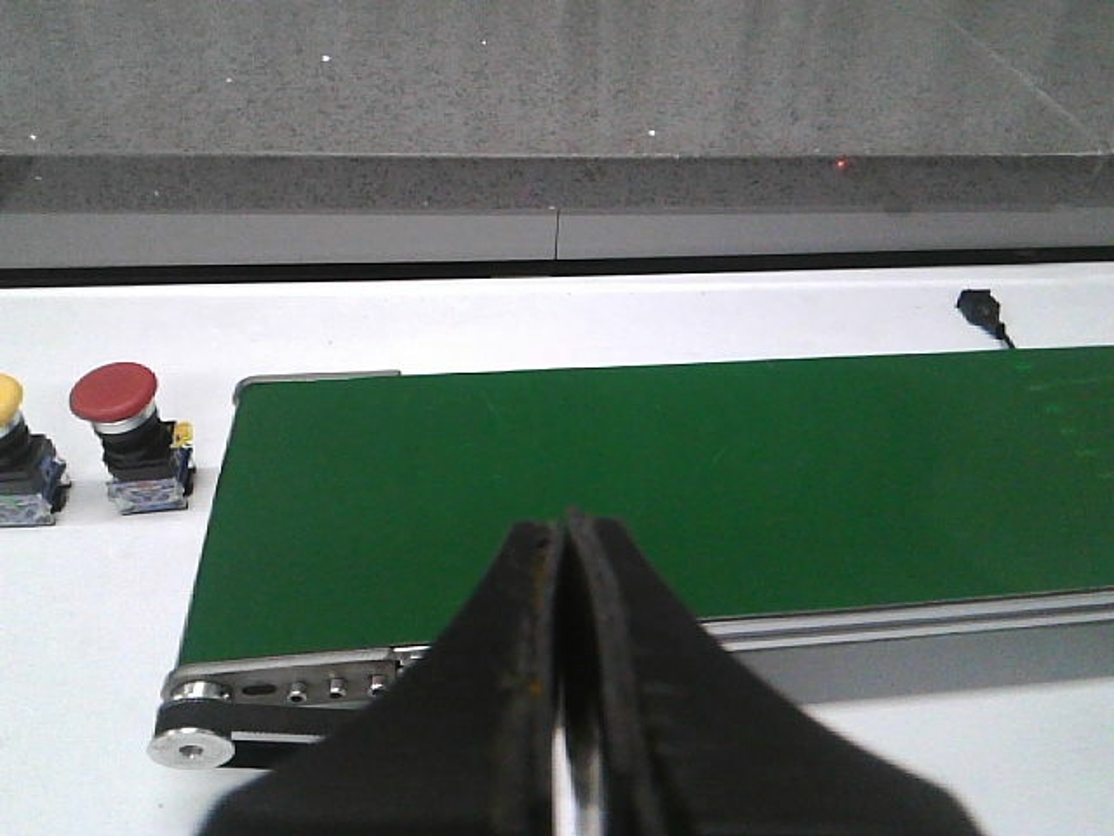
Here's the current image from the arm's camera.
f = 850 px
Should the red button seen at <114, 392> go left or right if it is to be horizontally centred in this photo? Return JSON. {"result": "right"}
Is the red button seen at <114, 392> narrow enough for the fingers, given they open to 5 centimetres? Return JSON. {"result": true}
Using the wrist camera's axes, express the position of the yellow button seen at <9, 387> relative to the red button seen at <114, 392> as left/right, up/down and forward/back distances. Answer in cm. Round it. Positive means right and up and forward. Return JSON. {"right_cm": -5, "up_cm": 0, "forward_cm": 0}
